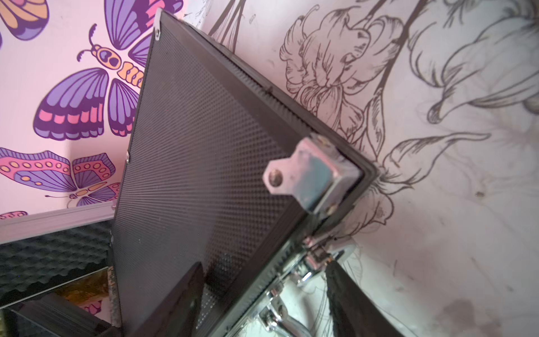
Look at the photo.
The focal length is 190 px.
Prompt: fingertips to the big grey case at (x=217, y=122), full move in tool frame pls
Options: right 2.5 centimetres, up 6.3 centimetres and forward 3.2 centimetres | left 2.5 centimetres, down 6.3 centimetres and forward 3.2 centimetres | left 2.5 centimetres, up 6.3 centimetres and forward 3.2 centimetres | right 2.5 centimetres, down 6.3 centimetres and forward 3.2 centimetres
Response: left 2.5 centimetres, up 6.3 centimetres and forward 3.2 centimetres

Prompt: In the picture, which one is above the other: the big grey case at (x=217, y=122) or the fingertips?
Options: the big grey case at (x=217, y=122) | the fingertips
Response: the big grey case at (x=217, y=122)

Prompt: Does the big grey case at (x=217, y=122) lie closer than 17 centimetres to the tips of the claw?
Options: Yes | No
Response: Yes

